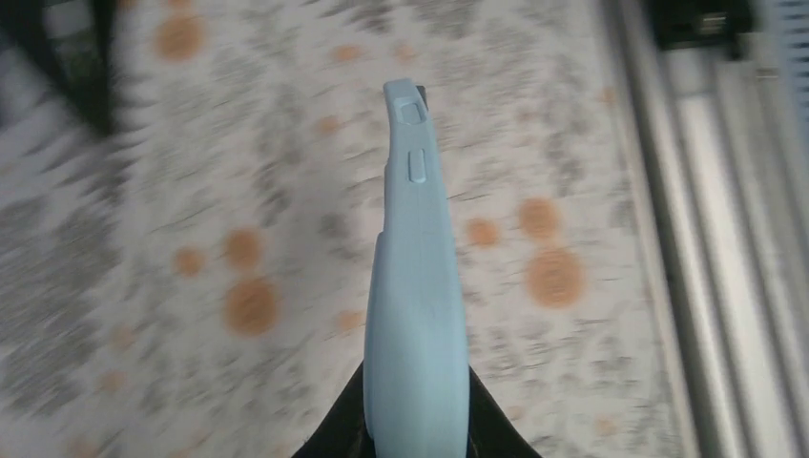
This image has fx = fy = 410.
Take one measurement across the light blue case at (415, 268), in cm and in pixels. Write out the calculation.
True size ≈ 1.5 cm
Endpoints: (373, 268), (457, 268)
Size in pixels = 457 - 373 = 84 px
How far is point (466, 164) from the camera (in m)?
0.288
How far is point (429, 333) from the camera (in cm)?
6.5
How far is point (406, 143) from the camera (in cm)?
10.3
